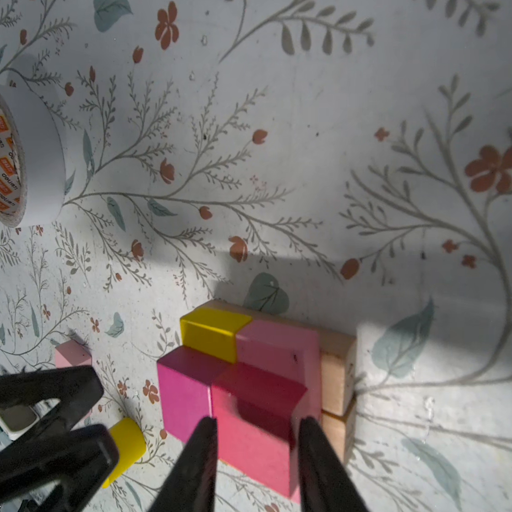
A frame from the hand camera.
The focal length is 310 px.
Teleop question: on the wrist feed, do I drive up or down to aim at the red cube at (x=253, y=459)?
Down.
